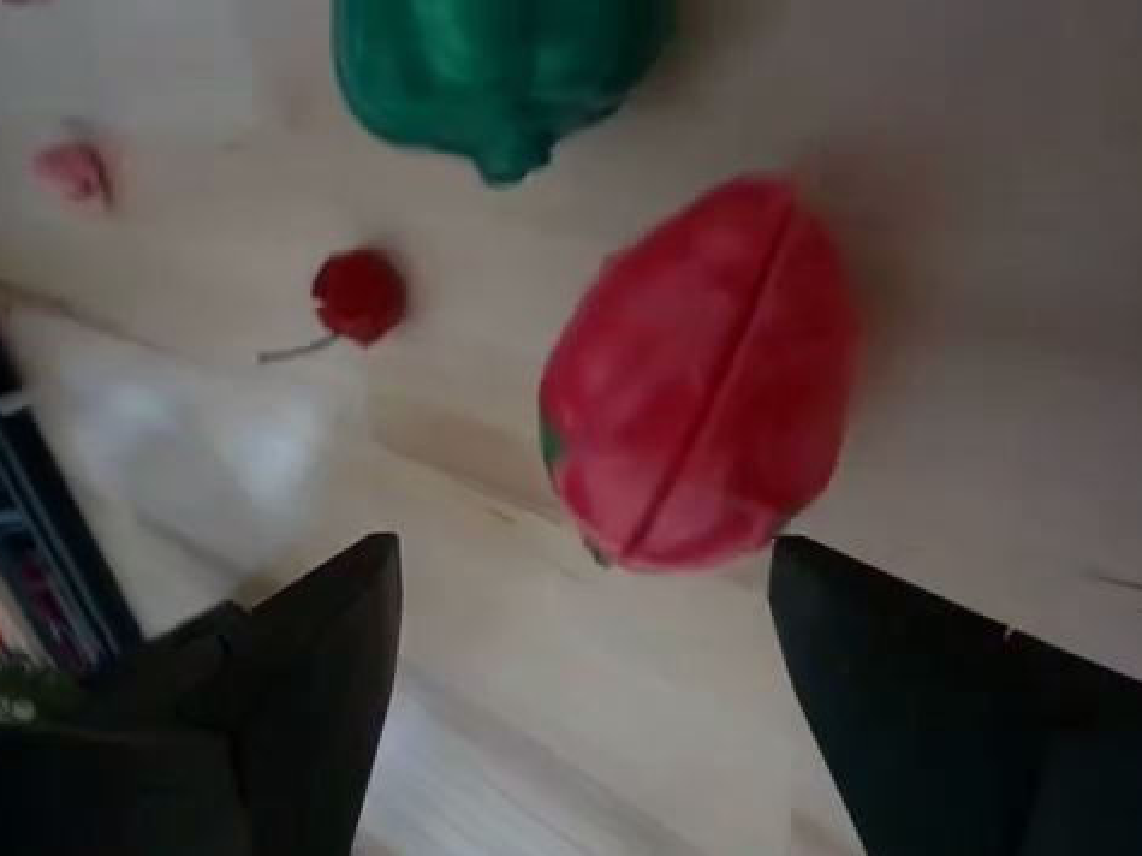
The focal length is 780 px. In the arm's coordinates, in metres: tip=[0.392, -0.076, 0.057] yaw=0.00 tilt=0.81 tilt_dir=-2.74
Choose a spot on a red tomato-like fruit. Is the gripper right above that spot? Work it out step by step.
Red tomato-like fruit: at (700, 373)
Where the gripper would land: (627, 552)
Gap right in the picture: about 0.002 m
Gap up in the picture: about 0.027 m
Picture right, in the arm's axes = (cos(yaw), sin(yaw)) = (cos(0.00), sin(0.00)) = (1.000, 0.000)
Picture up, in the arm's axes = (-sin(yaw), cos(yaw)) = (0.000, 1.000)
Move = gap right * picture right + gap up * picture up = 0.002 * (1.000, 0.000) + 0.027 * (0.000, 1.000) = (0.002, 0.027) m
New position = tip + move = (0.392, -0.076) + (0.002, 0.027) = (0.394, -0.049) m
Distance to move = sqrt(0.002^2 + 0.027^2) = 0.027 m
Lined up (within 0.02 m)? 0.027 >= 0.02, so no
